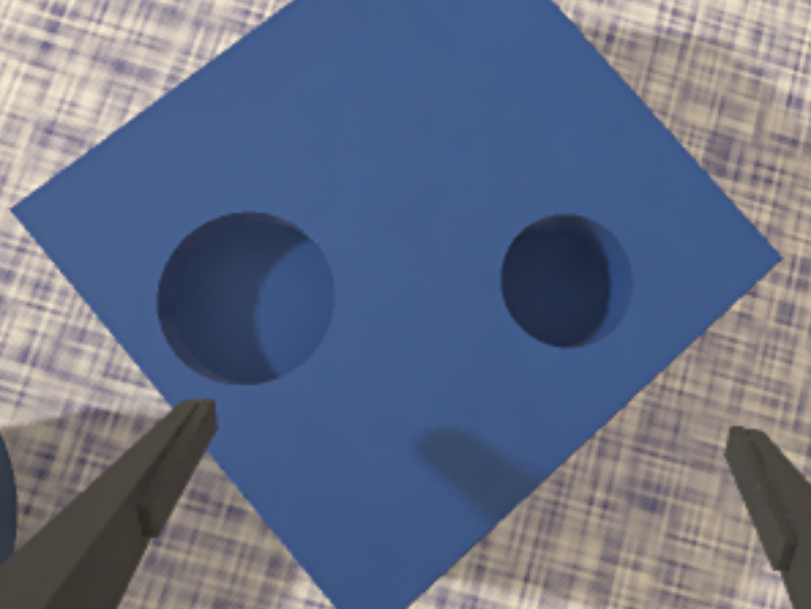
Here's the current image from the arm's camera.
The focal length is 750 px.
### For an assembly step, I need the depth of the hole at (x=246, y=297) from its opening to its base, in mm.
12 mm

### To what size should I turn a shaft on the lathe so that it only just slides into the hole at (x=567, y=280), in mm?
29 mm

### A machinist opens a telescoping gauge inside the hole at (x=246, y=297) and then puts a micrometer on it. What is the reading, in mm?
35 mm

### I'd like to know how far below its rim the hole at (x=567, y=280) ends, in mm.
22 mm

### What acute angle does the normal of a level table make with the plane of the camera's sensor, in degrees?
86°

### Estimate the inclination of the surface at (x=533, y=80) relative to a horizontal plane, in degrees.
0°

